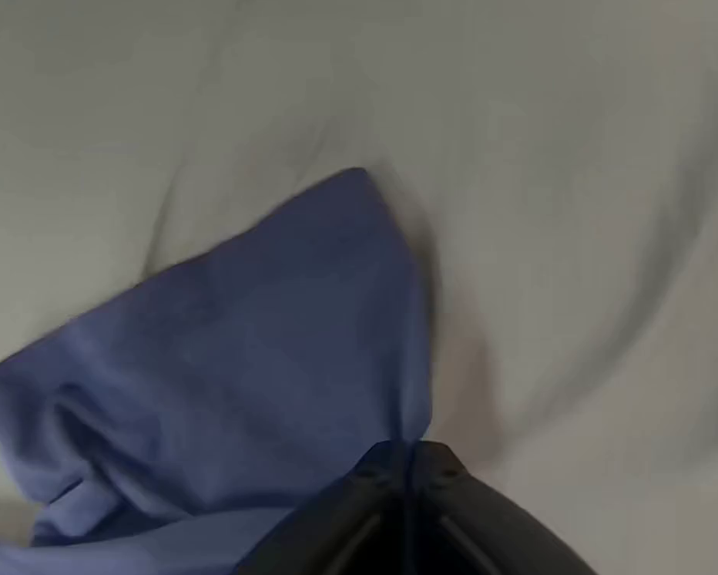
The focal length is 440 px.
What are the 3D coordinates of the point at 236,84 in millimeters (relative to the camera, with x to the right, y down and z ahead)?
(-51, -80, 159)

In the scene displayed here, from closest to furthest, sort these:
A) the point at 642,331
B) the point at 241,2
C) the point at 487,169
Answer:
the point at 642,331 < the point at 487,169 < the point at 241,2

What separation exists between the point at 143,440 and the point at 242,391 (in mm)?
42

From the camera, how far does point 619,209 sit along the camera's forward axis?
0.385ft

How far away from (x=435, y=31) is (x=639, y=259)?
11.2cm

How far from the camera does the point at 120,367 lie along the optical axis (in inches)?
5.21

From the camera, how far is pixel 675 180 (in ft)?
0.38

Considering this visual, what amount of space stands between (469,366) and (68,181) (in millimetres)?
181

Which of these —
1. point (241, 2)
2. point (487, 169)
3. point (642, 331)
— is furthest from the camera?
point (241, 2)

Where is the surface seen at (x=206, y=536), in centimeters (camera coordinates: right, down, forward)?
(-4.8, 7.6, 11.7)

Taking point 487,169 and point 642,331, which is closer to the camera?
point 642,331

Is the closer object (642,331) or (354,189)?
(642,331)

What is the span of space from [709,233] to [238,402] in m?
0.16

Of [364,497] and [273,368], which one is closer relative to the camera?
[364,497]

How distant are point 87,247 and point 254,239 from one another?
0.08 m

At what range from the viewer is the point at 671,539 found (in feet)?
0.30

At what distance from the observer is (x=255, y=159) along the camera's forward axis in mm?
146

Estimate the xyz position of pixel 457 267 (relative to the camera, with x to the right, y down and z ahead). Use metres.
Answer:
(0.028, -0.006, 0.123)

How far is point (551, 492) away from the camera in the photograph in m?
0.10

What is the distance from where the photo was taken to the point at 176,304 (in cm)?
13.5

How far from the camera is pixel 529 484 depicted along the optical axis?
4.11 inches

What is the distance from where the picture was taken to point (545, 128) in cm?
12.9

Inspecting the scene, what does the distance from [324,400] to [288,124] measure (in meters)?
0.09
